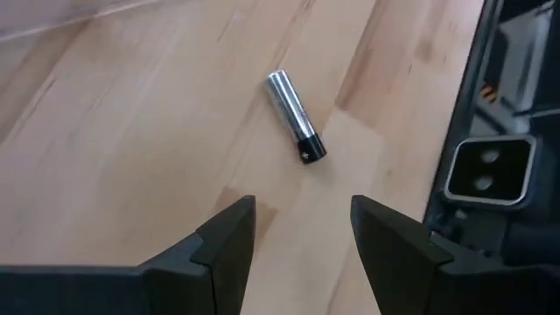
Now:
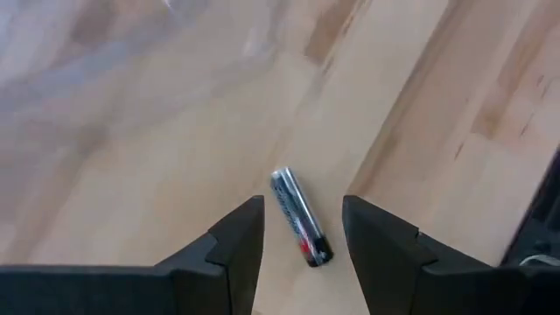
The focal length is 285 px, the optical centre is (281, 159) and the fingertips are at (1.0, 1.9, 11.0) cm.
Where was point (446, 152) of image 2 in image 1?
[402, 70]
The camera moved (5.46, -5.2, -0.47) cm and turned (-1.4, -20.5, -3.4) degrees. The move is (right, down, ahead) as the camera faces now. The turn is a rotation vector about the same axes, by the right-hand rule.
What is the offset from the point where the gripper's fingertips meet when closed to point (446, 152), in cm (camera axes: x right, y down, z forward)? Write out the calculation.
Same point in image 1: (402, 70)
Lens distortion: small
Corrected for the turn = (402, 70) rotated by (1.4, 20.5, 3.4) degrees = (561, 50)
Shift in x = 561 - 446 = 115 px
Pixels from centre = 561 - 281 = 280 px
Depth = (focal length * move right - pixels from centre * move ahead) / shift = (285 * 5.46 - 280 * (-0.47)) / 115 = (1556.1 - (-131.6)) / 115 = 1687.7 / 115 = 14.7 cm
Right of the camera = (x - centre x) * depth / focal length = (446 - 281) * 14.7 / 285 = 8.5 cm
Down from the camera = (y - centre y) * depth / focal length = (152 - 159) * 14.7 / 285 = -0.4 cm
Offset = (right, down, depth) - fingertips = (8.5, -0.4, 14.7) - (1.0, 1.9, 11.0) = (7.5, -2.3, 3.7) cm
Between the fingers? no
